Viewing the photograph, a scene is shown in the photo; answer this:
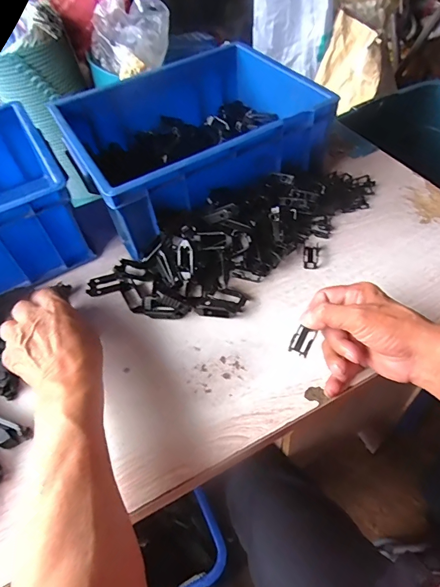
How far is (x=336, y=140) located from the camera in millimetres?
675

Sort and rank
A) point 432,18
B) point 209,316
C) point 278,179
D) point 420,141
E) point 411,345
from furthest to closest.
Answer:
1. point 432,18
2. point 420,141
3. point 278,179
4. point 209,316
5. point 411,345

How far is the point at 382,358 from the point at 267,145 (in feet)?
1.020

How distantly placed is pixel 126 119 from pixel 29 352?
1.444 ft

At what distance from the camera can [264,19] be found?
1.788m

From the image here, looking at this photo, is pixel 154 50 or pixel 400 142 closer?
pixel 400 142

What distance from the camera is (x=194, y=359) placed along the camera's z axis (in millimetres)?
441

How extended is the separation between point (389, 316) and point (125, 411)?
0.281m

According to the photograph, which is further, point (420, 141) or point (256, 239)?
point (420, 141)

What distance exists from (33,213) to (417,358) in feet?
1.426

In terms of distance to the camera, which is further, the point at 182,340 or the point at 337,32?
the point at 337,32

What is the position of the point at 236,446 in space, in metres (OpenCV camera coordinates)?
(0.016, 0.149, 0.378)

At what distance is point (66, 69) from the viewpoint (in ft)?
4.782

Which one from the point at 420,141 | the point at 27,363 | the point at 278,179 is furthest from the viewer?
the point at 420,141

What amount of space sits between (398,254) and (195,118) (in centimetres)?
42.7

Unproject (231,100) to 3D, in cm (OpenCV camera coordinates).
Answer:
(2.2, -35.5, 71.5)

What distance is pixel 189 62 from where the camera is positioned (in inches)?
25.09

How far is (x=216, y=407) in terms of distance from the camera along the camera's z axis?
1.321 feet

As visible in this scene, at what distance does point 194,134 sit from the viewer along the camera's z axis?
0.674 metres

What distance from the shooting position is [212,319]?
0.470 m

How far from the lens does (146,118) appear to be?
660mm

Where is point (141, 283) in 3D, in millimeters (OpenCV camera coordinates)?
(-104, -14, 516)

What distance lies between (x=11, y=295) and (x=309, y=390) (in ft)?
1.261
